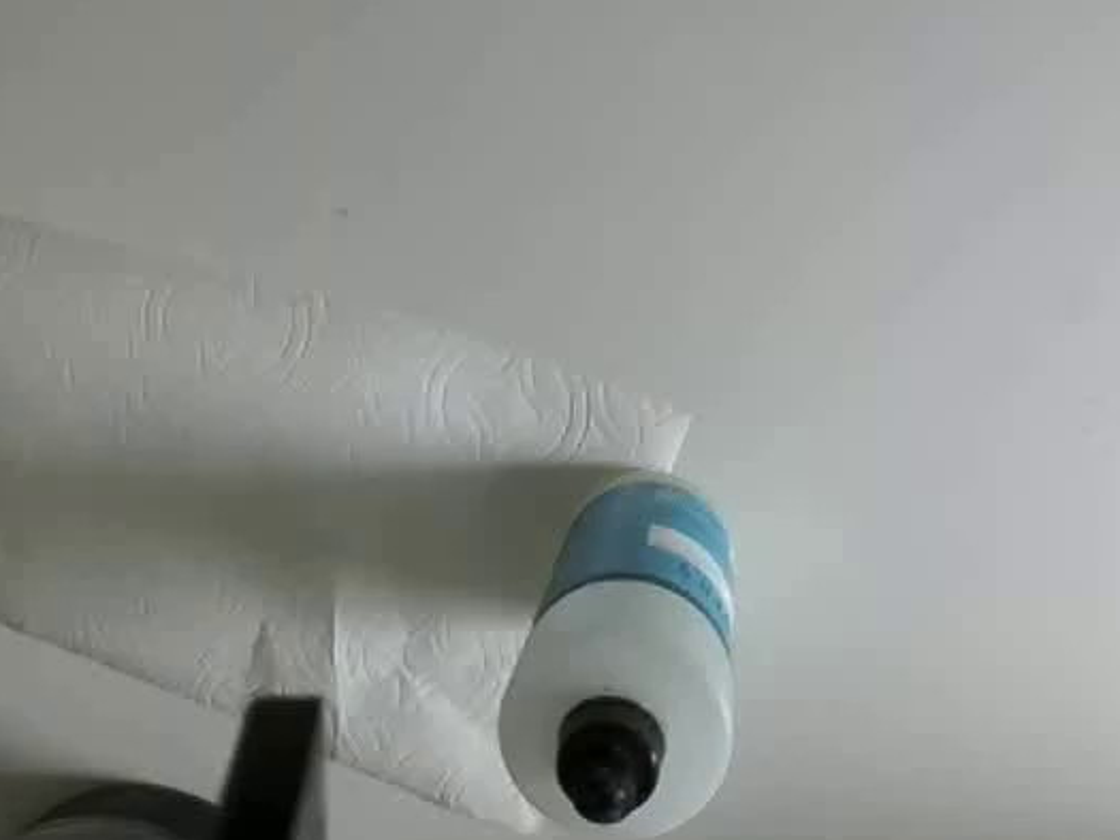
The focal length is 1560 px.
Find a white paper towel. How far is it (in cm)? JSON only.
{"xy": [237, 480], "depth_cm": 58.3}
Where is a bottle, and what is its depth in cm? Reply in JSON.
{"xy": [617, 704], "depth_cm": 39.9}
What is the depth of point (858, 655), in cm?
57.2
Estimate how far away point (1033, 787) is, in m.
0.573
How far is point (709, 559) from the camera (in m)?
0.511
